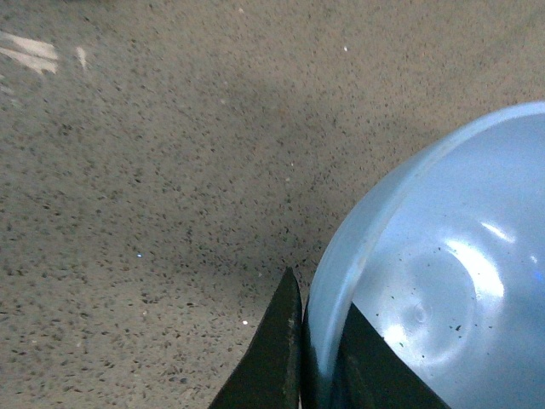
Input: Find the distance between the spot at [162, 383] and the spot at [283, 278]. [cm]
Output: They're about 11.5 cm apart.
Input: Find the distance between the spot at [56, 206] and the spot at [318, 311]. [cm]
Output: They're about 15.8 cm apart.
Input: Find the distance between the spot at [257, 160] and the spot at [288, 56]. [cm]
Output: They're about 9.0 cm apart.
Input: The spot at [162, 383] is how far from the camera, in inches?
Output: It's about 6.6 in away.
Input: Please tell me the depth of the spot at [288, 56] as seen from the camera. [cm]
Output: That's 25.0 cm.
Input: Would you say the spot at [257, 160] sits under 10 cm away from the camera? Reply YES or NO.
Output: NO
